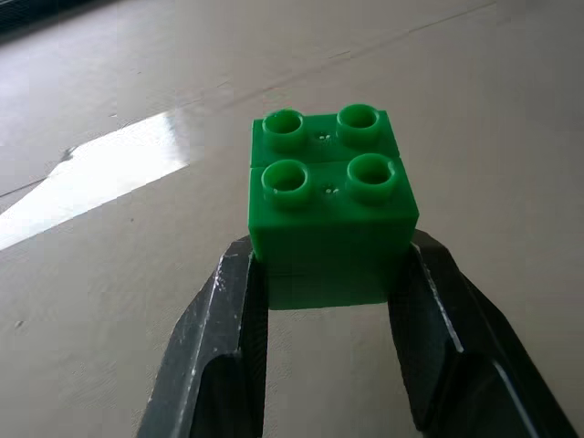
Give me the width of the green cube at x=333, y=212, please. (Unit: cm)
3.3
